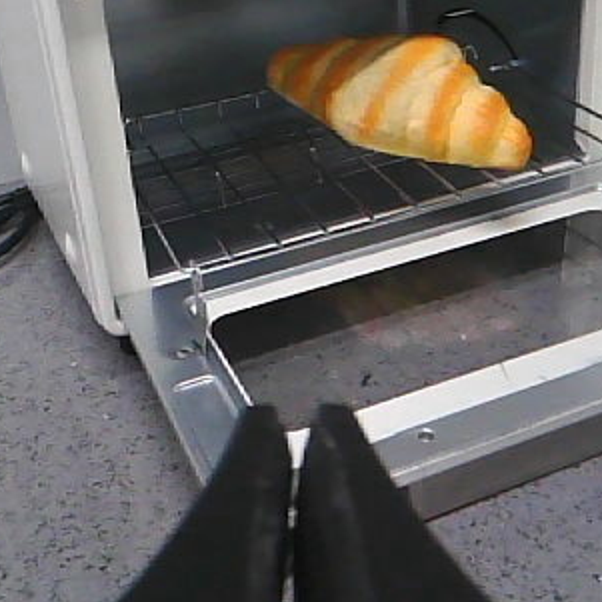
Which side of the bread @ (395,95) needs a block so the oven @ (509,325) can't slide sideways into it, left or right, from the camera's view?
right
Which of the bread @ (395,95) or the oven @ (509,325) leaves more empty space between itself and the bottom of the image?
the bread
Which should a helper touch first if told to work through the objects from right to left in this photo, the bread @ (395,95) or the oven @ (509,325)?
the oven
